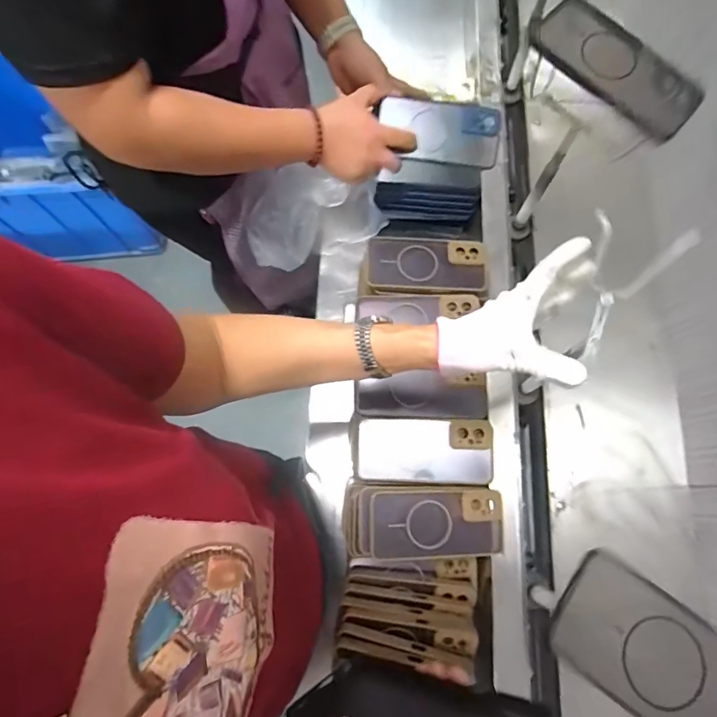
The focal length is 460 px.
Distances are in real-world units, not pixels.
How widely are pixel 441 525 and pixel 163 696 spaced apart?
1.215 feet

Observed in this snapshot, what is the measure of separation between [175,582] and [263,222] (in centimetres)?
61.7

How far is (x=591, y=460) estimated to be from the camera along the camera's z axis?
1.931ft

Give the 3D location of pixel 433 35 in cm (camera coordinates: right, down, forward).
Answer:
(18.2, -76.1, 109.6)

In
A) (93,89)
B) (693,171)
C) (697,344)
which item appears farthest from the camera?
(693,171)

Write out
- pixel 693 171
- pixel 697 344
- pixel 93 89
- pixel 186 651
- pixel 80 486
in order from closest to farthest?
pixel 80 486 < pixel 186 651 < pixel 93 89 < pixel 697 344 < pixel 693 171

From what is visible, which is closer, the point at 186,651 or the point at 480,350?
the point at 186,651

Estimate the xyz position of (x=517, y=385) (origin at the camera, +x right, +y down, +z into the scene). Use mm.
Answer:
(216, 37, 600)

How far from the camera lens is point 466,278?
0.623 m

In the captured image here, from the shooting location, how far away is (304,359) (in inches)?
16.02

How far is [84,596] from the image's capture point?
0.190 m

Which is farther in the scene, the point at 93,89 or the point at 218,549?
the point at 93,89

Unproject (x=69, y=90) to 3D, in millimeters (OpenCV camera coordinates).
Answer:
(-261, -243, 445)

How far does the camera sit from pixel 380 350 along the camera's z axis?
40.0 cm

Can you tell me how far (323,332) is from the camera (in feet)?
1.332

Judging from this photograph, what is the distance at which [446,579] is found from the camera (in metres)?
0.573

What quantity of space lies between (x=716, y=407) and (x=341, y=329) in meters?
0.477

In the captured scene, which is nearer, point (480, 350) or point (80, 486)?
point (80, 486)

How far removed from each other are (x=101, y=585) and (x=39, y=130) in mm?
1900

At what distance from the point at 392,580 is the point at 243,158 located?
1.807 feet

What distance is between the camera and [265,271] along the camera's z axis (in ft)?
2.728

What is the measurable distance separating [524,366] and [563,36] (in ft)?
1.062

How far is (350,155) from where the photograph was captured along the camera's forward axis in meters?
0.605
